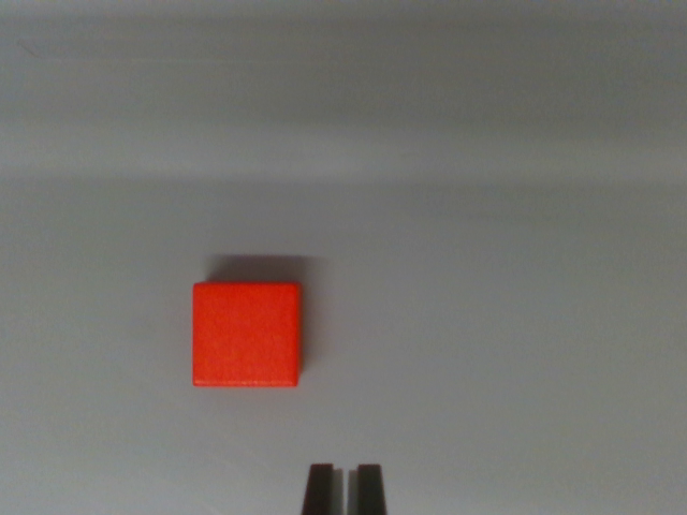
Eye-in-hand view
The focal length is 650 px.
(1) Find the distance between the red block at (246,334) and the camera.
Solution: Maybe 11.1 inches.
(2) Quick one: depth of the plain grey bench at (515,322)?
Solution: Approximately 11.8 inches.
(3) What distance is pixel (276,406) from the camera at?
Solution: Roughly 11.9 inches.
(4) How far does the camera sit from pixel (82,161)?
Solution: 11.9 inches, roughly.
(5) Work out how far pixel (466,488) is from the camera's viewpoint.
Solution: 11.8 inches, roughly.
